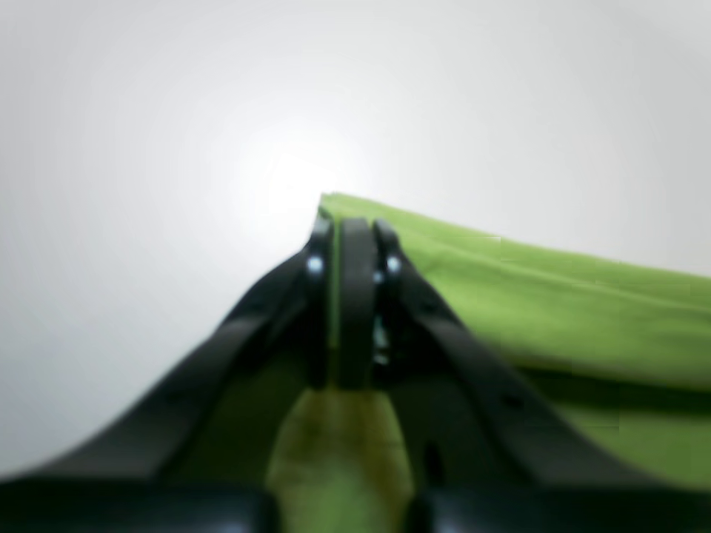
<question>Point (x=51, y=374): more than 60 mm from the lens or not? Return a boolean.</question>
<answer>true</answer>
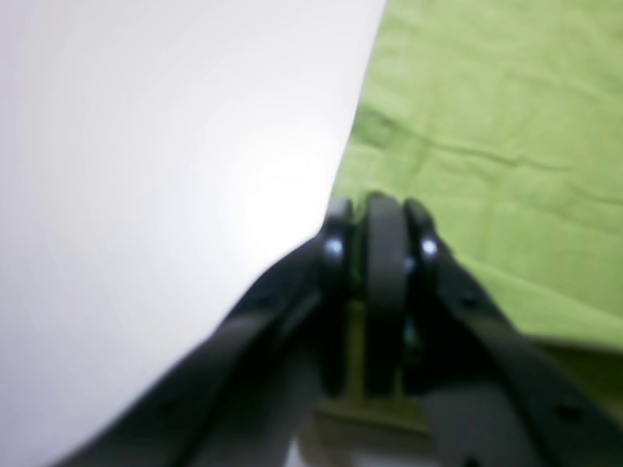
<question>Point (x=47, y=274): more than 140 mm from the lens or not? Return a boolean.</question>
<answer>true</answer>
